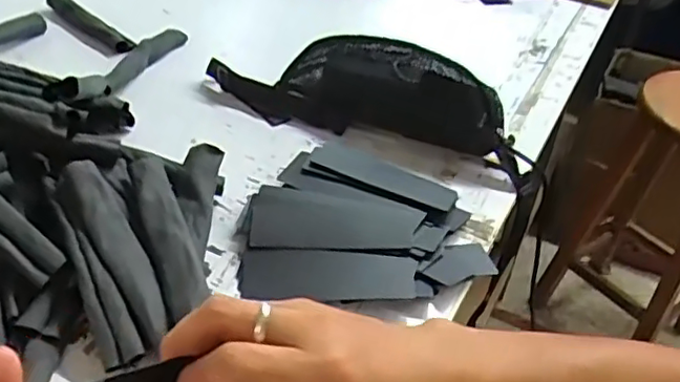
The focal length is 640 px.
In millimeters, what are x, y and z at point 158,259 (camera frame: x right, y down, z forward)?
(-148, 56, 524)

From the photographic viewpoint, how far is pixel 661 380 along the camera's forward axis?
393 mm

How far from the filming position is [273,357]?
0.900 ft

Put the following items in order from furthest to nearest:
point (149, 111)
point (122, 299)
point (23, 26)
1. point (23, 26)
2. point (149, 111)
3. point (122, 299)

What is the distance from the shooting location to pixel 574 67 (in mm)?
933

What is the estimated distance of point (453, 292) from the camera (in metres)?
0.57

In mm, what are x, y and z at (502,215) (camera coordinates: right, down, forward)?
(169, 26, 667)

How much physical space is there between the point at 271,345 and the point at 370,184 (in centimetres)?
37.7

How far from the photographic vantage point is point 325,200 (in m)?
0.62

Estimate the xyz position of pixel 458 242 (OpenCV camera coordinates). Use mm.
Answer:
(116, 51, 627)

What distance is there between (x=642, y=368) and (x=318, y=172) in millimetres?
359

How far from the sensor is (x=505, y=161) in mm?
715

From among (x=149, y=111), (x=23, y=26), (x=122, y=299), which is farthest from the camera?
(x=23, y=26)

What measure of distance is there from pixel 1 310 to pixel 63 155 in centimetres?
14.2

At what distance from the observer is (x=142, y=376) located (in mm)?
283

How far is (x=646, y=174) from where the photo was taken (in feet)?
4.81

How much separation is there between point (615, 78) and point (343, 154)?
46.52 inches

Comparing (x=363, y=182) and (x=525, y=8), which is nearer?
(x=363, y=182)

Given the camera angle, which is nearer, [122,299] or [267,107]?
[122,299]

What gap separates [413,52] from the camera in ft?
2.53

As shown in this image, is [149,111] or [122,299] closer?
[122,299]

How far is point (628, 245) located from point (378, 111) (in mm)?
1123

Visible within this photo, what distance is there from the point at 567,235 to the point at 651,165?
243 mm
